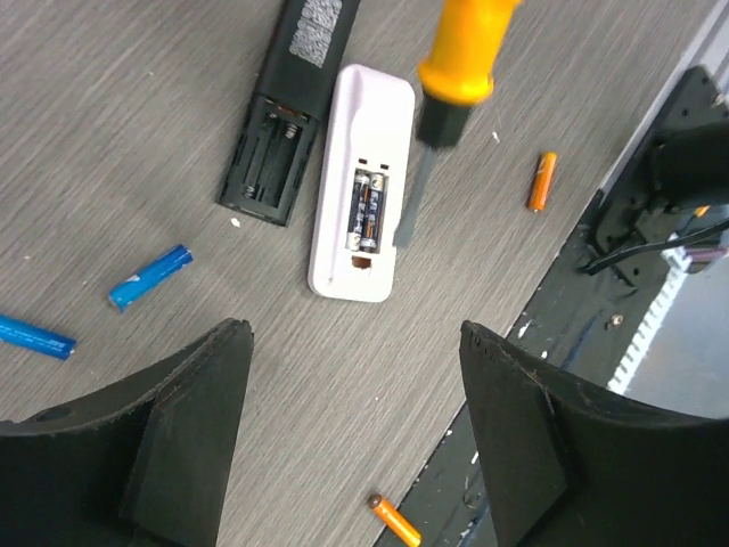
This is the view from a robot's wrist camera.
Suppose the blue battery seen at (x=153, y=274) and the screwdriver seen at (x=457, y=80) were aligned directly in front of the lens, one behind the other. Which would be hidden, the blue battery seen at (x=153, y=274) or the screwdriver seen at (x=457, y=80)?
The blue battery.
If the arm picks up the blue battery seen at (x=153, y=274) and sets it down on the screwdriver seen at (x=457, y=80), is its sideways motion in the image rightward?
Yes.
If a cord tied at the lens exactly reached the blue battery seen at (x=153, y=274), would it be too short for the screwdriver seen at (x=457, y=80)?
No.
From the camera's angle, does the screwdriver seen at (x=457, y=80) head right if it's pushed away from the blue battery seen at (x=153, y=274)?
Yes.
